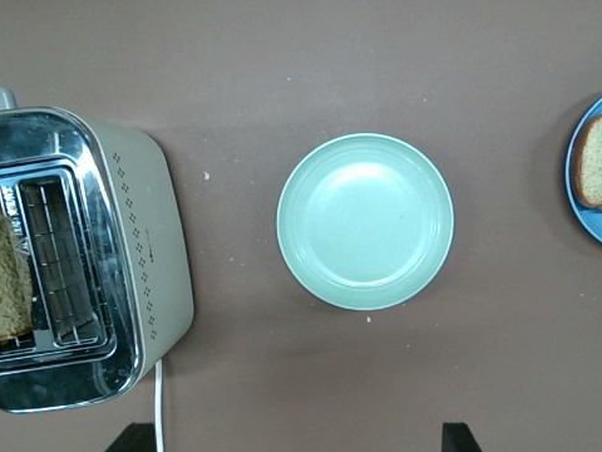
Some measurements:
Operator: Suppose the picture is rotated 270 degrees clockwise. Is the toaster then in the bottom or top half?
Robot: bottom
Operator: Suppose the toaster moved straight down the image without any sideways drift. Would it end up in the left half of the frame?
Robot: yes
